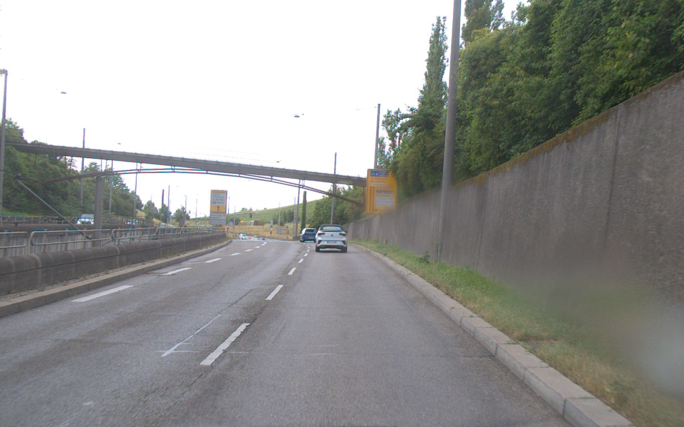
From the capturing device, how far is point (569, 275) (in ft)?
31.9

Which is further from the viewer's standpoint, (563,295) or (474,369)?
(563,295)

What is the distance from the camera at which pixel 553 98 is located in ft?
48.5

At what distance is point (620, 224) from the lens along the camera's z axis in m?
8.10

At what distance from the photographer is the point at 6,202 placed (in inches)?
2312

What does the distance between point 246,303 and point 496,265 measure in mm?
5566

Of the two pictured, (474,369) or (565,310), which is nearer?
(474,369)

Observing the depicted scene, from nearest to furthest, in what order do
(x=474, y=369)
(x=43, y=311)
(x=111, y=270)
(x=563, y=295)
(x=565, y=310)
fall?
(x=474, y=369) < (x=565, y=310) < (x=563, y=295) < (x=43, y=311) < (x=111, y=270)

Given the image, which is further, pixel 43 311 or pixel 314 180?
pixel 314 180

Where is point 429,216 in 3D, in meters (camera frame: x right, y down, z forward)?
(3.47, 0.10, 25.69)

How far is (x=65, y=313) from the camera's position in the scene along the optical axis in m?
10.6

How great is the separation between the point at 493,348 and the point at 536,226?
14.1 feet

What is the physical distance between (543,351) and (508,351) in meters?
0.48

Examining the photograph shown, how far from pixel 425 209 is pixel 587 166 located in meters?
17.6

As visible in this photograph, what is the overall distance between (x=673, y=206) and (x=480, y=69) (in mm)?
13612

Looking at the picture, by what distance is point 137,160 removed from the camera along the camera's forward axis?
67.5 m

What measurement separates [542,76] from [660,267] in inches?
373

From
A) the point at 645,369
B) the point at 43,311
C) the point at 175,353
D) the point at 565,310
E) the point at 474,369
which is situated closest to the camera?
the point at 645,369

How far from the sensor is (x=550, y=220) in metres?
10.9

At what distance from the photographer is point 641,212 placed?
24.9 feet

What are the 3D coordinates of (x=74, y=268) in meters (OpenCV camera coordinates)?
(-5.81, 1.16, 14.31)

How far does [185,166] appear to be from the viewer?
69.9 metres

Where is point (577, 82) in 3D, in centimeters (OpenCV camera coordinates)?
(517, -275, 1408)
